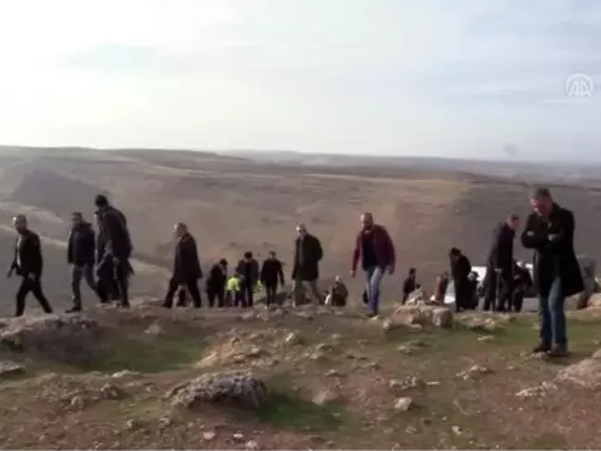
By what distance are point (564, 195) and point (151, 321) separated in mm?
62138

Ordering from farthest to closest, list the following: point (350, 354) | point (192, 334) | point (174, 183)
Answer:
point (174, 183) → point (192, 334) → point (350, 354)

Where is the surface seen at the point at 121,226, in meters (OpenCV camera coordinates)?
(-2.48, 0.02, 11.90)

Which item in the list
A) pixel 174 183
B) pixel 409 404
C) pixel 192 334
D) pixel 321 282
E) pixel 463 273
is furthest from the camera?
pixel 174 183

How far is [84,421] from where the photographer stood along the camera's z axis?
685cm

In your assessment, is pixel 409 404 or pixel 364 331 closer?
pixel 409 404

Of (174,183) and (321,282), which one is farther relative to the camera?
(174,183)

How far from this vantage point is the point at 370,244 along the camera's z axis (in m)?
11.7

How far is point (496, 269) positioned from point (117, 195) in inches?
1957

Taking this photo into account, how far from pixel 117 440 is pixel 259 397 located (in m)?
1.29

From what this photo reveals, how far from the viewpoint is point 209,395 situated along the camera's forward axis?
7071 millimetres

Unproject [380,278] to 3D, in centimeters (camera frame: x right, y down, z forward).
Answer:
(108, 72, 1172)

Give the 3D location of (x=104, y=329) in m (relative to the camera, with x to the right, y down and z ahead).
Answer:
(-2.32, 1.23, 10.15)

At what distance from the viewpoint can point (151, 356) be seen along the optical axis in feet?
31.5

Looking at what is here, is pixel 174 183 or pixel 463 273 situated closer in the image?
pixel 463 273

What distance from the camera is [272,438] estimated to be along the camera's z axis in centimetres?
658

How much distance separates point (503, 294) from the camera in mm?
14012

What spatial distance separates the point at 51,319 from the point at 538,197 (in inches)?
221

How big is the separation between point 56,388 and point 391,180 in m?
72.9

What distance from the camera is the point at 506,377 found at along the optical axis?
26.0ft

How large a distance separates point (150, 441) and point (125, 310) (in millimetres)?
4793

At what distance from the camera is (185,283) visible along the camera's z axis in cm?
1297

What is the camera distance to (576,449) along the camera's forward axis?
255 inches
